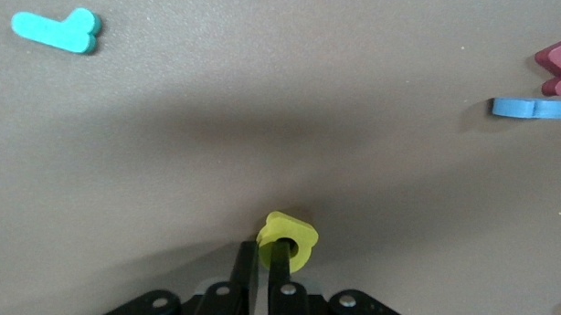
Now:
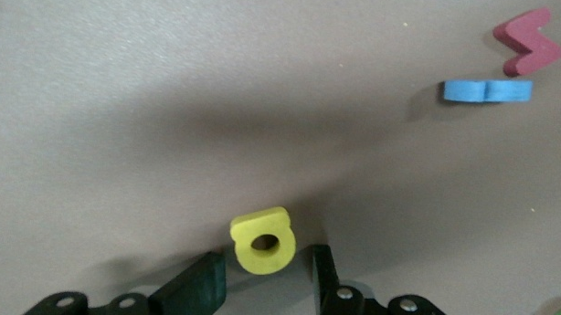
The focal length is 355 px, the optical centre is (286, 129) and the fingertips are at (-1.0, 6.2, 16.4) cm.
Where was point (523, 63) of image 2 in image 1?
out of view
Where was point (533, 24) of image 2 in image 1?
out of view
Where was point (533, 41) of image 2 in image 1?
out of view
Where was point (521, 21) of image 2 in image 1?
out of view
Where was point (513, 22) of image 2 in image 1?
[555, 49]
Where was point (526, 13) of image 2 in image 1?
out of view
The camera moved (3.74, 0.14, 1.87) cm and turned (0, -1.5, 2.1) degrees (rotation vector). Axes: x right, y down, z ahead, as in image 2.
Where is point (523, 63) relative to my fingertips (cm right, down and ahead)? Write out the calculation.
Same point in image 1: out of view, so can't triangulate
Estimated depth: about 15.1 cm
Right of the camera = (x - centre x) * depth / focal length = (523 - 286) * 15.1 / 355 = 10.1 cm
Down from the camera = (y - centre y) * depth / focal length = (63 - 129) * 15.1 / 355 = -2.8 cm
From the fingertips = (right, down, depth) - fingertips = (10.1, -2.8, 15.1) - (-1.0, 6.2, 16.4) = (11.1, -9.0, -1.3) cm
If I closed now, would that point be between the fingertips? no
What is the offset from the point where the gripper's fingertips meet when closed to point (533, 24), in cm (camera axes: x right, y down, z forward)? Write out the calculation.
Same point in image 1: out of view, so can't triangulate
Estimated depth: about 14.9 cm
Right of the camera: about 10.5 cm
Down from the camera: about -4.5 cm
From the fingertips = (right, down, depth) - fingertips = (10.5, -4.5, 14.9) - (-1.0, 6.2, 16.4) = (11.5, -10.7, -1.5) cm
If I closed now, would that point be between the fingertips? no
